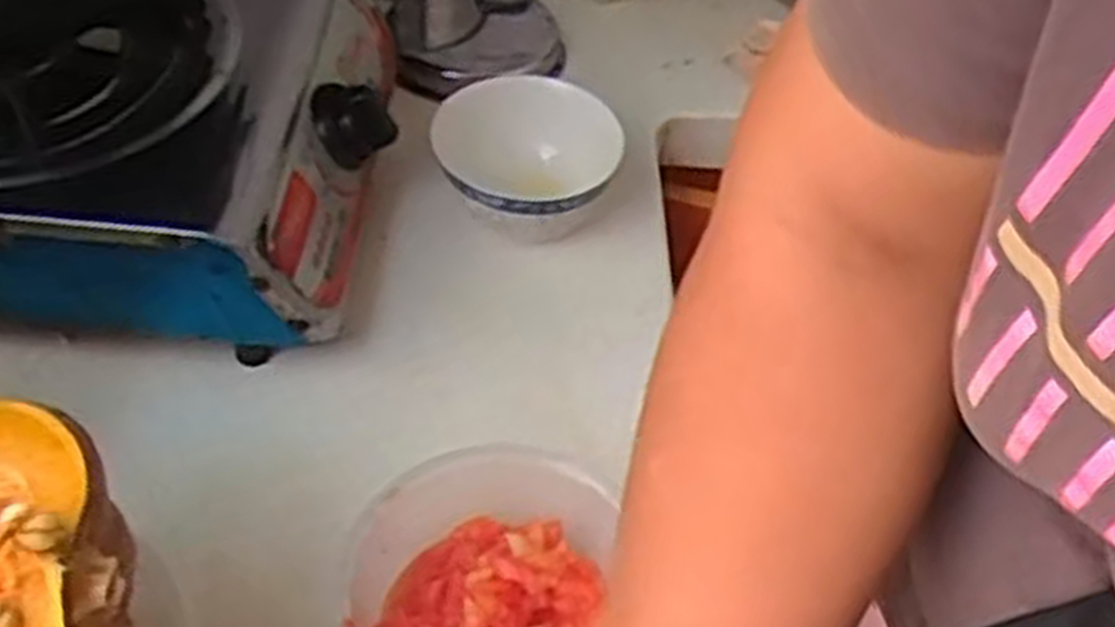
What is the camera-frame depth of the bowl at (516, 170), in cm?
71.5
